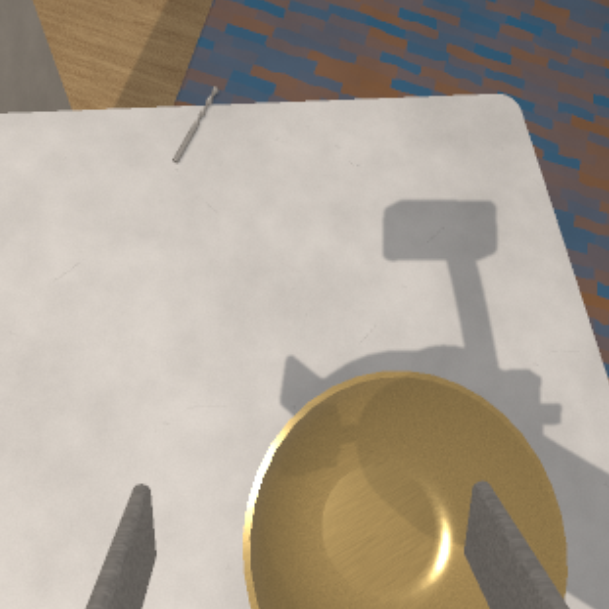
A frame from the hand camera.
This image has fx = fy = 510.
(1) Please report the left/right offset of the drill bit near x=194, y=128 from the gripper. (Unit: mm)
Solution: 55 millimetres left
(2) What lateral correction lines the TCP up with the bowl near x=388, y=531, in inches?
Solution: 1.9 inches right
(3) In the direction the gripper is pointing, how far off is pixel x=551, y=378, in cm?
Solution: ~16.5 centimetres
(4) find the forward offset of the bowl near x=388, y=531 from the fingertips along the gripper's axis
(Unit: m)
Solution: ~0.105 metres
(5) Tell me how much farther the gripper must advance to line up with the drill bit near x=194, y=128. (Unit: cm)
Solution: ~21.6 centimetres
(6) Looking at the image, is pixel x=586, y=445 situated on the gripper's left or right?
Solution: right
